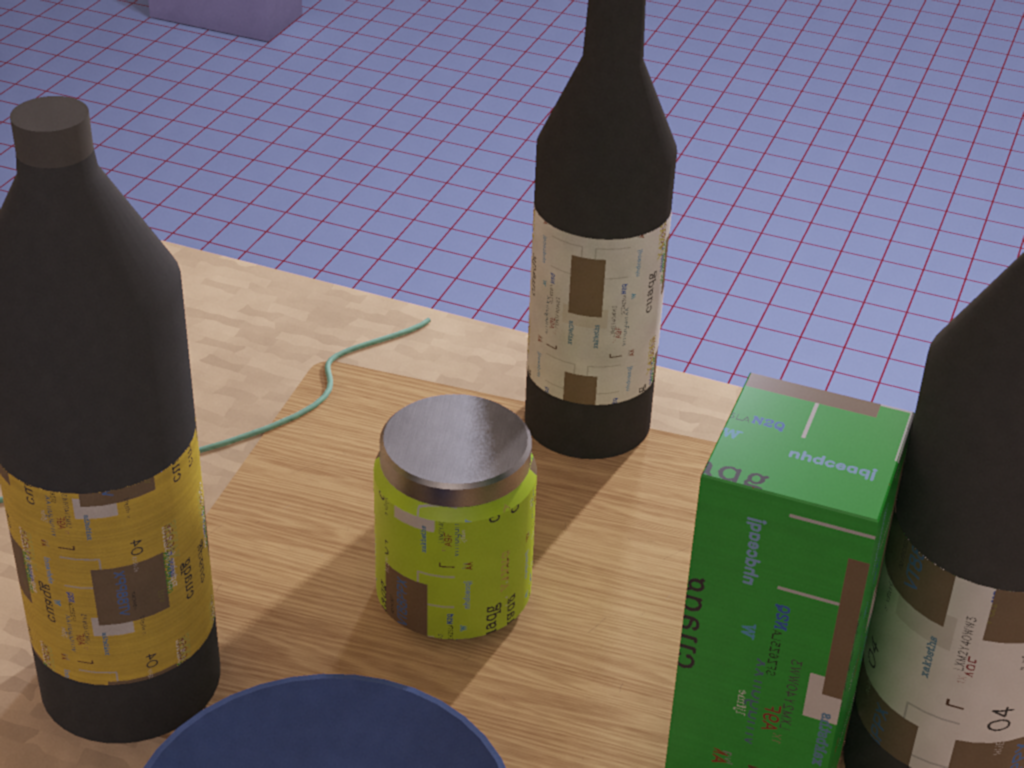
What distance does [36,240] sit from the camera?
2.199 ft

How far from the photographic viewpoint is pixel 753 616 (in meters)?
0.703

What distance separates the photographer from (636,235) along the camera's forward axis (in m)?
0.912

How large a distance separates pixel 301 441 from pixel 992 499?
0.458 meters

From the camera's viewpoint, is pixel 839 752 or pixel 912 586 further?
pixel 839 752

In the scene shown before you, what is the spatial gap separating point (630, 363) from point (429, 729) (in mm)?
269

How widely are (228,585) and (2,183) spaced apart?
5.906 feet

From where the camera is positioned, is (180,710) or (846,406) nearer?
(846,406)

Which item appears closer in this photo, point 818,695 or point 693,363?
point 818,695

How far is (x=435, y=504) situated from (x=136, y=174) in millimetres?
1877

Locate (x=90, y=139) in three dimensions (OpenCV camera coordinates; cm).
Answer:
(-16.5, -9.6, 67.0)

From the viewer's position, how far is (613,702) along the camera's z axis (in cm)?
84.4

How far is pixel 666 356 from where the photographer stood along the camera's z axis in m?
2.239

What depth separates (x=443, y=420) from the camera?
2.799 ft

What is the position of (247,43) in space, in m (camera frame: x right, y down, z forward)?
(-0.458, -0.590, 2.958)

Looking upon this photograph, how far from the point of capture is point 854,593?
67.6 cm

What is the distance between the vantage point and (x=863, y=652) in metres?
0.788
